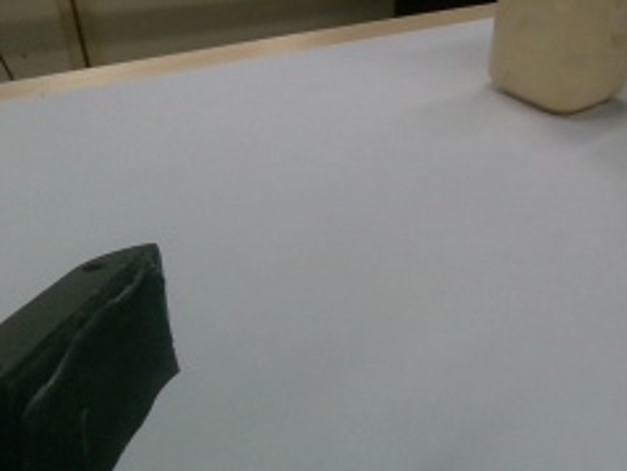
Query: How far is pixel x=192, y=19 beyond pixel x=534, y=66 as seen from the camera?
Result: 115.4 centimetres.
Query: Which is closest to the camera between pixel x=377, y=260 and pixel x=58, y=71?
Result: Pixel x=377, y=260.
Query: Where along the depth axis is pixel x=562, y=213, counting from the camera?
Result: 27.7 centimetres.
Query: depth from camera for pixel x=401, y=440
Result: 17.7 centimetres.
Query: How far off is pixel x=147, y=242 from whoever took this picture?
Result: 26.0 centimetres.
Query: How far from pixel x=58, y=71 is pixel x=401, y=440?
Result: 145.4 centimetres.
